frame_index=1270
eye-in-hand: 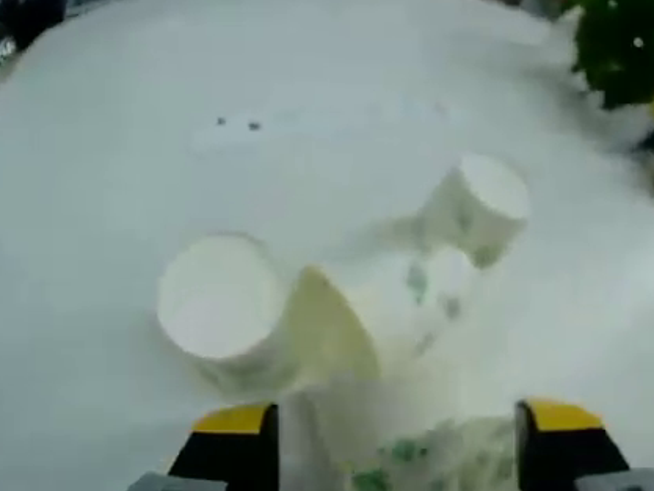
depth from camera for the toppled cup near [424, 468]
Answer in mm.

112

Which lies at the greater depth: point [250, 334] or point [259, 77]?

point [259, 77]

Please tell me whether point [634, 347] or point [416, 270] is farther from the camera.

point [634, 347]

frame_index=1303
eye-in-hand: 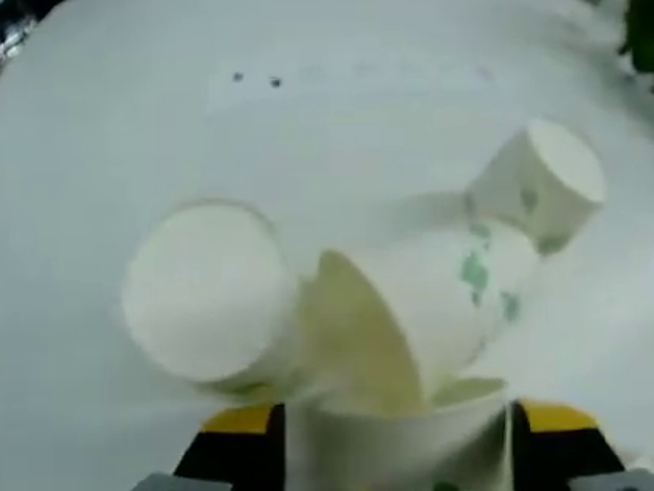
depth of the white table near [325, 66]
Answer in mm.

257

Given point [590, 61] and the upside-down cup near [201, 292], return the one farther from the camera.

point [590, 61]

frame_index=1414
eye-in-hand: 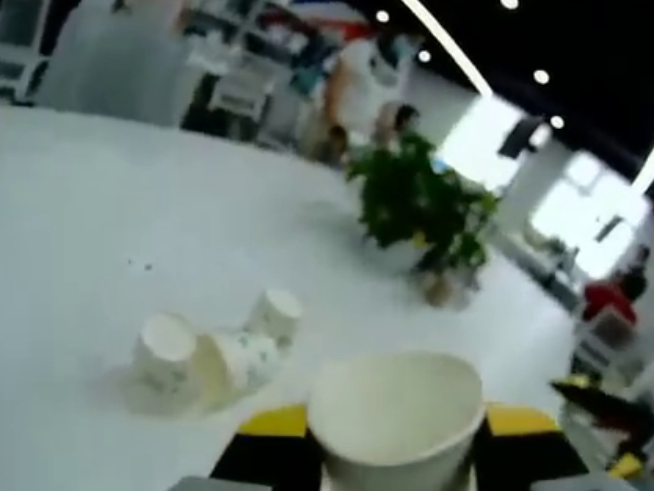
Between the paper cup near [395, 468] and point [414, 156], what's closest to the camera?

paper cup near [395, 468]

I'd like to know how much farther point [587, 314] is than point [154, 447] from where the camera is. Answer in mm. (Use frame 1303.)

37

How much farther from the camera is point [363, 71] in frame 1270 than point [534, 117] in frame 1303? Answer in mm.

105

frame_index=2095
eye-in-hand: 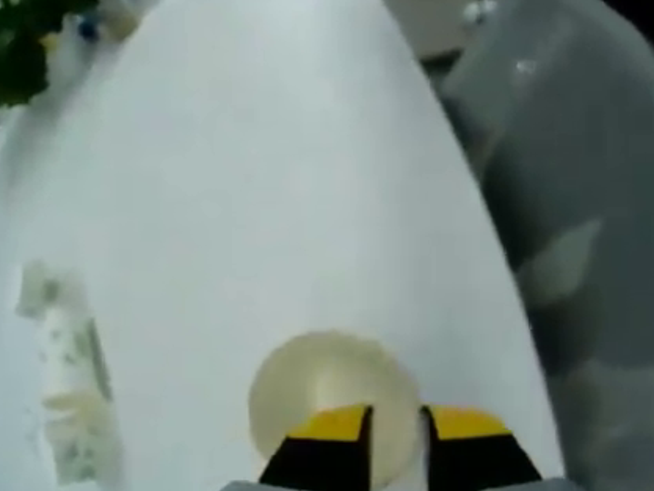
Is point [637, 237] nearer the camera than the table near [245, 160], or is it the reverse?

point [637, 237]

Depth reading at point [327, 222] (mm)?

258

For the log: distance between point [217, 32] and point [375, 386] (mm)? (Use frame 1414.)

5192

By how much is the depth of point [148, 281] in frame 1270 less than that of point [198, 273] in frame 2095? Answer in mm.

60

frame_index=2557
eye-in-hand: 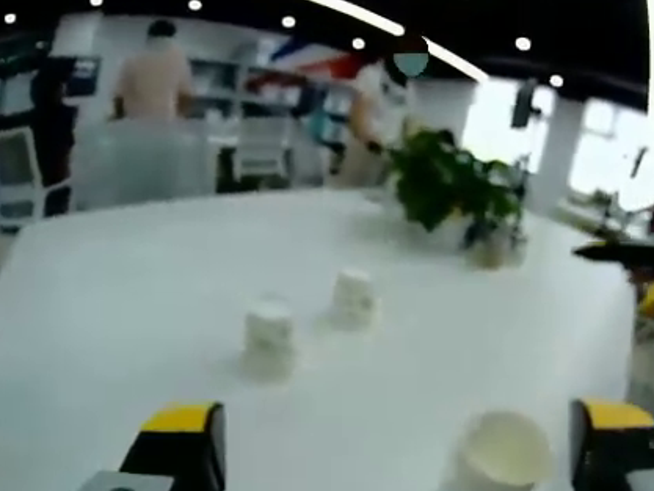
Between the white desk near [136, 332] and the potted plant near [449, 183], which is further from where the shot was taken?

potted plant

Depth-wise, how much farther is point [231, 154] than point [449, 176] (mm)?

2043

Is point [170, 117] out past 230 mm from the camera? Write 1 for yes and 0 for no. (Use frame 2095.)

1

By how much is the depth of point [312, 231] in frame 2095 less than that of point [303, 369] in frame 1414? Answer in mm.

159

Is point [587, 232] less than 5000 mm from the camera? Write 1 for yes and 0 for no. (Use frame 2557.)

1

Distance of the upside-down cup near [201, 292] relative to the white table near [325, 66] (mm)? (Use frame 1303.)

240

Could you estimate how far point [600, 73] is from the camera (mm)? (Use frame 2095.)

142

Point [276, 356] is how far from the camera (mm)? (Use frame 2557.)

359

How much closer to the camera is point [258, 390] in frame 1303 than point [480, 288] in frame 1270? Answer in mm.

128

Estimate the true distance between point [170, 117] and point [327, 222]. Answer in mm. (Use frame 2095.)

234

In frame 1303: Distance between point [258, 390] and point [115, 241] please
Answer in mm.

148

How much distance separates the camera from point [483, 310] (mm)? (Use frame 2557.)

567

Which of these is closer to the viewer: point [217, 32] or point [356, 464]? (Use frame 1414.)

point [356, 464]

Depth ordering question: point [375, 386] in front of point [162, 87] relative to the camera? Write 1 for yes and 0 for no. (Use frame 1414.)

1

